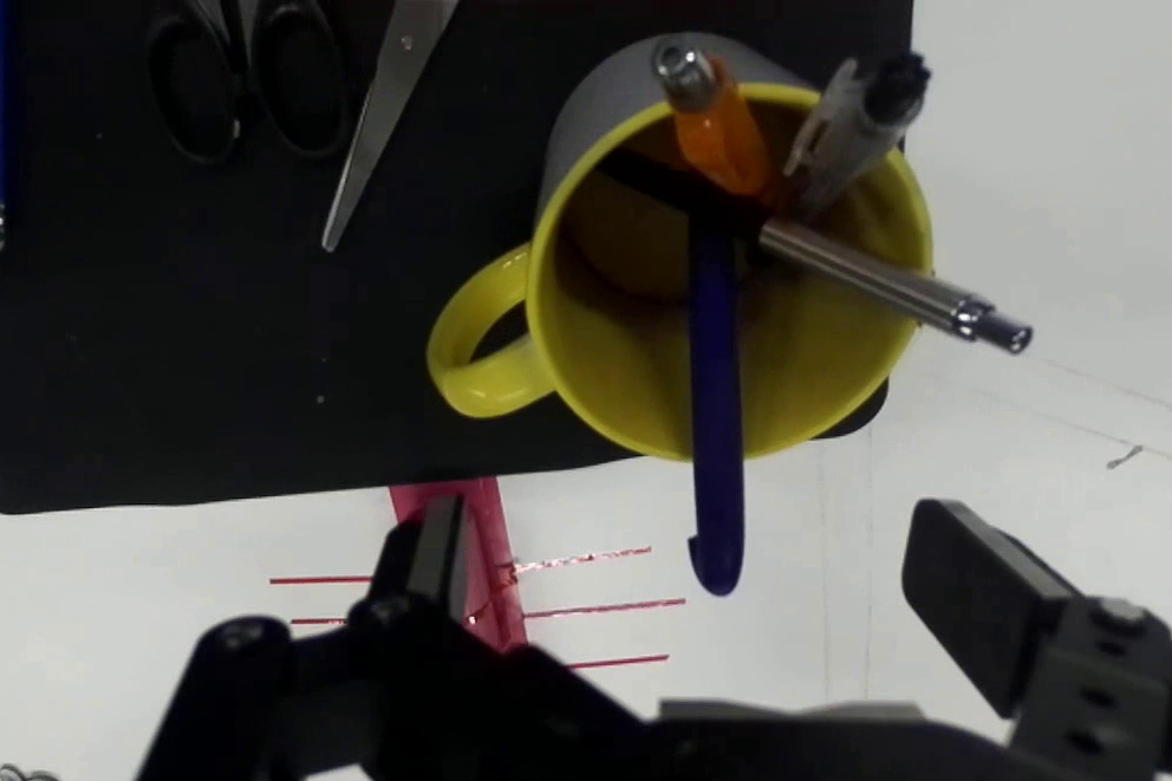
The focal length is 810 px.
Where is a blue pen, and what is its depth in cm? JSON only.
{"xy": [713, 258], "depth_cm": 19.1}
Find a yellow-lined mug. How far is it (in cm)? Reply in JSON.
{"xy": [598, 269], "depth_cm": 25.6}
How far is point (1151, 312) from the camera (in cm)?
26.0
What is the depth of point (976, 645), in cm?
13.5
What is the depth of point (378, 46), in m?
0.234
